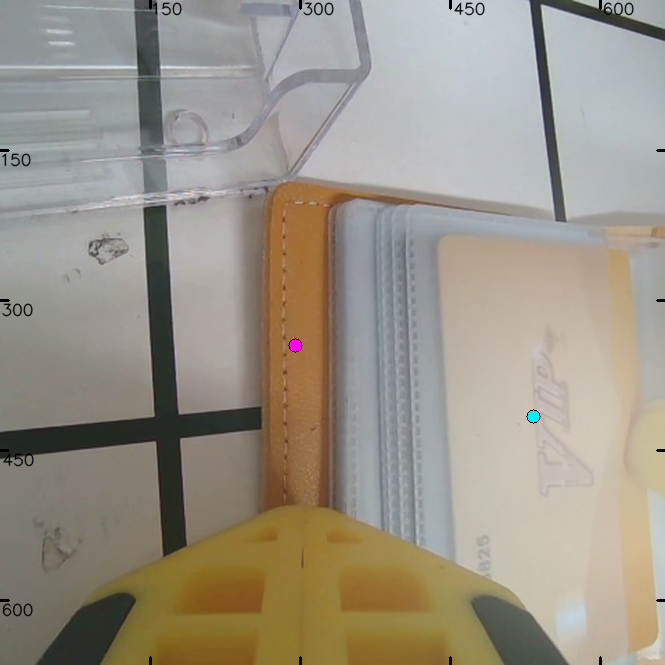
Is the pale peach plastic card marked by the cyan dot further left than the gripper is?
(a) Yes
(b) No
(b) No
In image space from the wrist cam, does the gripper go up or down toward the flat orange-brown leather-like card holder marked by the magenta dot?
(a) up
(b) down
(a) up
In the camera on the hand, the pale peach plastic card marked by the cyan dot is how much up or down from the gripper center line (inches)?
Up by 0.4 inches.
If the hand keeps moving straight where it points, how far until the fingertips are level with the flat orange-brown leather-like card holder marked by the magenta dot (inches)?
0.6 inches.
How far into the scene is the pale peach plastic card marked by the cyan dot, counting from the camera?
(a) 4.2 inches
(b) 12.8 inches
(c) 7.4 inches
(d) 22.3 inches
(a) 4.2 inches
